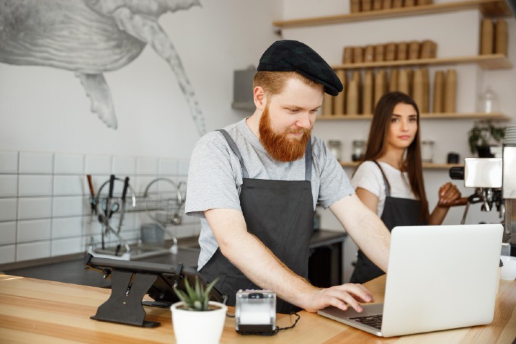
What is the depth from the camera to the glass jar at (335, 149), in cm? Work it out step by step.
Opposite edges: (338, 140), (338, 160)
True size across the line of sight ≈ 17.8 cm
Size in the image = 160 - 140 = 20 px
Focal length ≈ 570 px
Distance = focal length · true size / size in the image = 570 · 17.8 / 20 = 507.3 cm
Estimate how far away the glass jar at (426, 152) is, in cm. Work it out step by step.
Opposite edges: (428, 139), (426, 162)
True size across the line of sight ≈ 17.6 cm
Size in the image = √((428 - 426)² + (162 - 139)²) = 23 px
Distance = focal length · true size / size in the image = 570 · 17.6 / 23 = 436.2 cm
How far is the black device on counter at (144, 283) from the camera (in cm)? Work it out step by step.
Opposite edges: (85, 265), (201, 278)
True size across the line of sight ≈ 27.8 cm
Size in the image = √((201 - 85)² + (278 - 265)²) = 117 px
Distance = focal length · true size / size in the image = 570 · 27.8 / 117 = 135.4 cm
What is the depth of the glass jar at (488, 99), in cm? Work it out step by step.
Opposite edges: (488, 85), (488, 113)
True size across the line of sight ≈ 21.0 cm
Size in the image = 113 - 85 = 28 px
Distance = focal length · true size / size in the image = 570 · 21.0 / 28 = 427.5 cm
